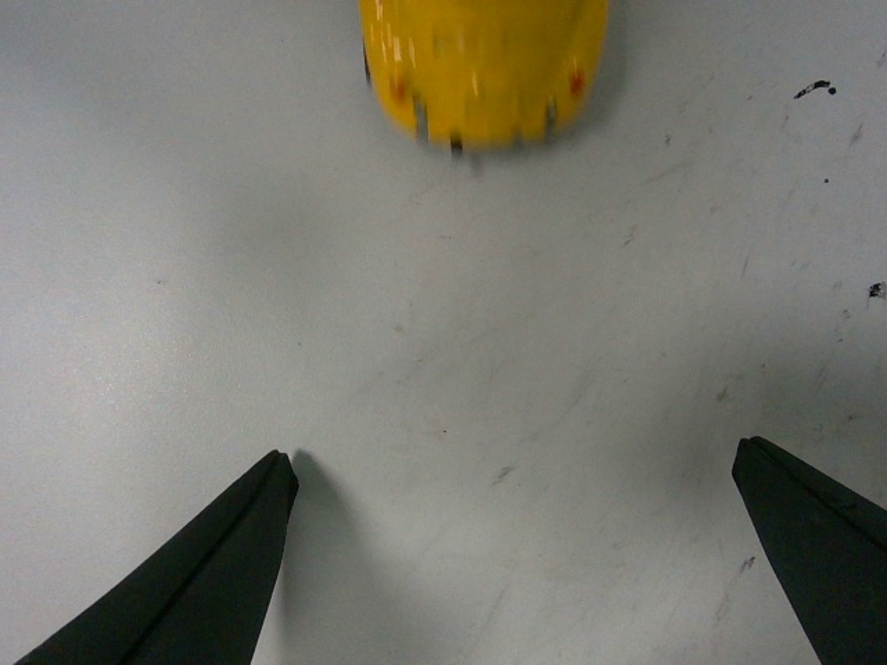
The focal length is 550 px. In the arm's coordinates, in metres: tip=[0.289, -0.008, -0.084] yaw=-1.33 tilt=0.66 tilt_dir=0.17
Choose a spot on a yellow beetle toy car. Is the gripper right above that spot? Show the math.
Yellow beetle toy car: at (484, 63)
Spot straight below the gripper: (482, 459)
Error right in the image ≈ -0.003 m
Error up in the image ≈ 0.067 m
Image right, in the arm's axes = (cos(yaw), sin(yaw)) = (cos(-1.33), sin(-1.33)) = (0.238, -0.971)
Image up, in the arm's axes = (-sin(yaw), cos(yaw)) = (0.971, 0.238)
Move = error right × image right + error up × image up = -0.003 × (0.238, -0.971) + 0.067 × (0.971, 0.238) = (0.064, 0.019) m
Goal = tip + move = (0.289, -0.008) + (0.064, 0.019) = (0.353, 0.011) m
Length of the move = √(0.064² + 0.019²) = 0.067 m
Lined up (within 0.02 m)? 0.067 ≥ 0.02, so no
